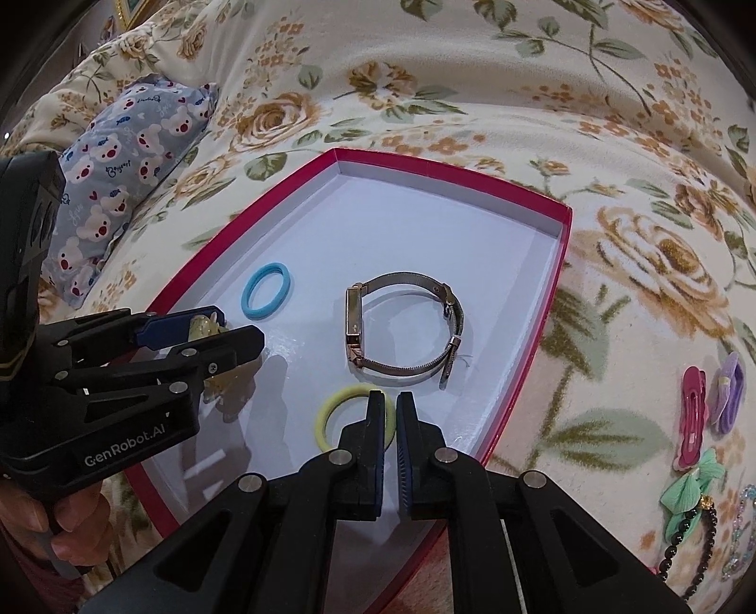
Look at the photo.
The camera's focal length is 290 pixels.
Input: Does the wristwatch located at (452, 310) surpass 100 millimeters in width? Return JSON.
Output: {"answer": false}
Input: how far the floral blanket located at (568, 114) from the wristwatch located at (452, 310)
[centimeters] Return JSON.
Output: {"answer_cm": 34.6}
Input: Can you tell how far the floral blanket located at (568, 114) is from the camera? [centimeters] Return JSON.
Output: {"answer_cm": 24.3}
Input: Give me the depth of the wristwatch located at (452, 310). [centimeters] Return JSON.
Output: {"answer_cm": 14.6}
